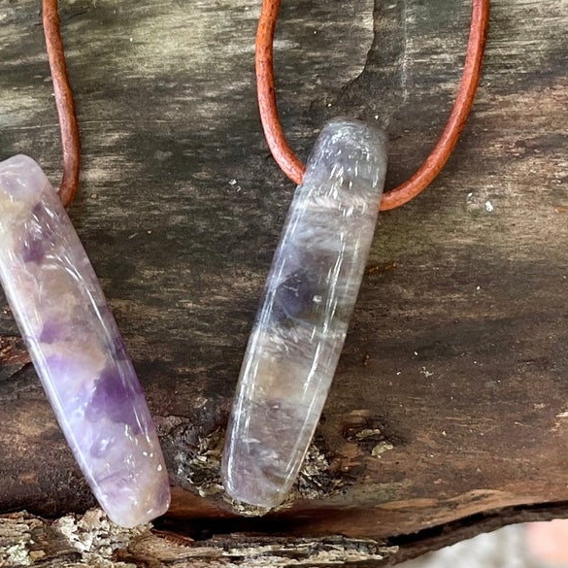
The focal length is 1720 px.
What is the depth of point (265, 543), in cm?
22.3
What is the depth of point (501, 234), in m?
0.210
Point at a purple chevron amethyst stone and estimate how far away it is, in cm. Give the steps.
Pixel: (304, 313)
Edges: (248, 506), (360, 124)
Apparent size = √((360 − 248)² + (506 − 124)²) = 398 px
Physical size ≈ 4.9 cm
Depth = focal length × physical size / apparent size = 1720 × 4.9 / 398 = 21.2 cm
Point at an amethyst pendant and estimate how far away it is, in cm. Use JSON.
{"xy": [73, 341], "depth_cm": 20.9}
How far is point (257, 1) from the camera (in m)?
0.217
